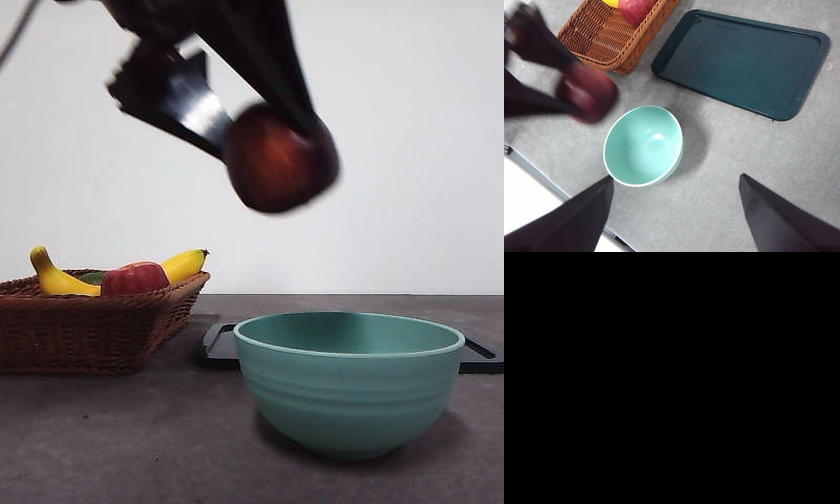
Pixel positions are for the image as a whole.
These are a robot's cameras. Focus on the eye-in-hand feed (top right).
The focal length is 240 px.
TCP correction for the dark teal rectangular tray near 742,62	Right: 4.4 in and up: 1.0 in.
